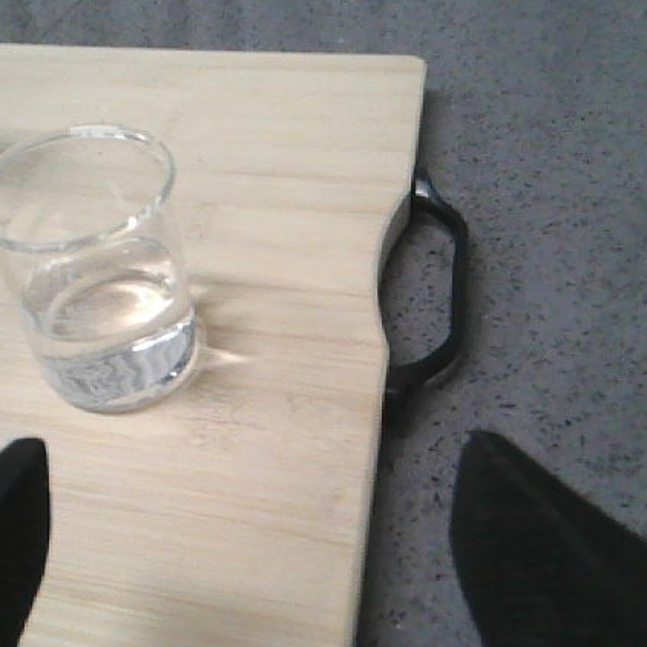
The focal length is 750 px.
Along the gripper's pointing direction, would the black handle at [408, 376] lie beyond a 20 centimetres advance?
No.
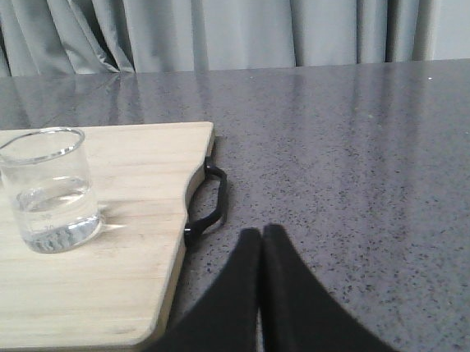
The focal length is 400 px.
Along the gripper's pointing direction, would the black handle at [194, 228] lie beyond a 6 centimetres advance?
Yes.
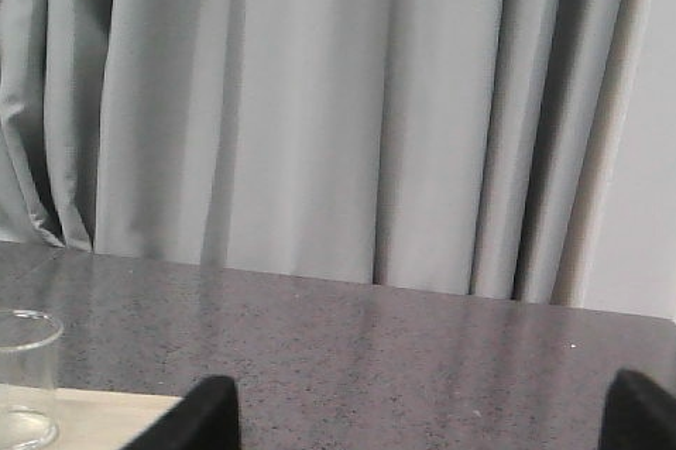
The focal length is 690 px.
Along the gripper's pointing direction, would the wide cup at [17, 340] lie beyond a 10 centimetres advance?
Yes.
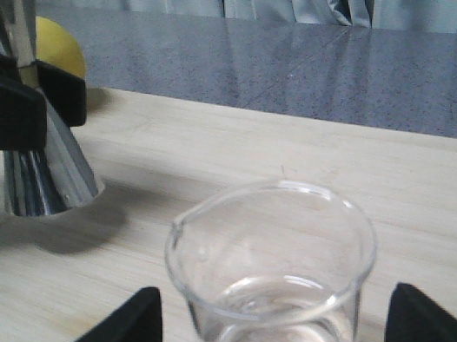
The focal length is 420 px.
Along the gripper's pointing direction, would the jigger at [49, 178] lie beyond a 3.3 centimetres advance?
Yes.
